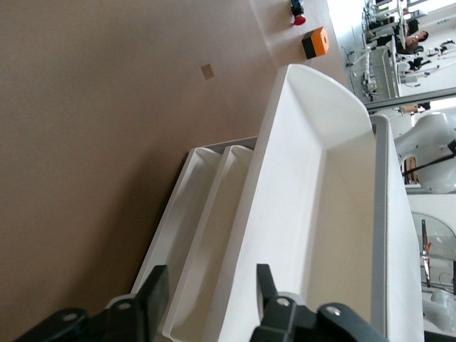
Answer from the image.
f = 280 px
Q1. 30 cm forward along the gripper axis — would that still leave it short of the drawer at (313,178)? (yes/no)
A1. No.

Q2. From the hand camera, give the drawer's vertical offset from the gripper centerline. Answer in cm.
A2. 4 cm up.

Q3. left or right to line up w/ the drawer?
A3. Right.

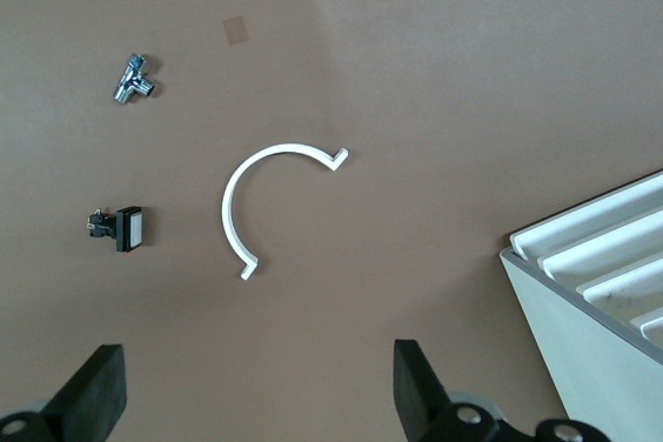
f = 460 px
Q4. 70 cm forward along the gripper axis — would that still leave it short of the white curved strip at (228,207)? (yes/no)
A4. No.

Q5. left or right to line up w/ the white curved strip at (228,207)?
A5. Left.

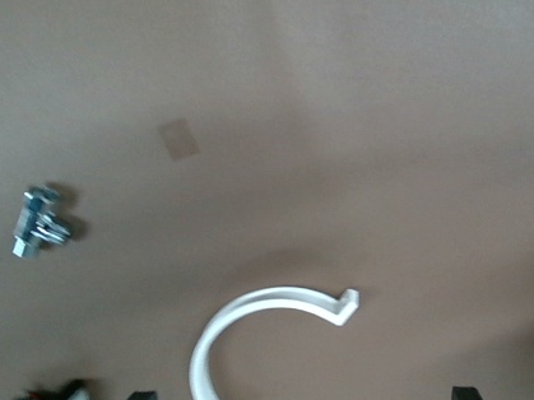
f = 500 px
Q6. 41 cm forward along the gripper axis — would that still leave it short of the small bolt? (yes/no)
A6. No.

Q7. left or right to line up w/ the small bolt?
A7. Left.

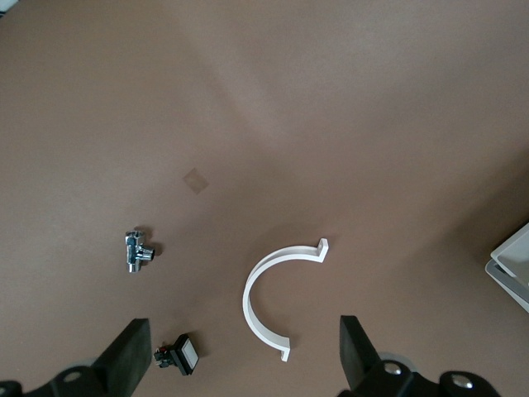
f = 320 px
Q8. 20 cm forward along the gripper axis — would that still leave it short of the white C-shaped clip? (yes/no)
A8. Yes.

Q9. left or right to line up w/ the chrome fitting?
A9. Left.

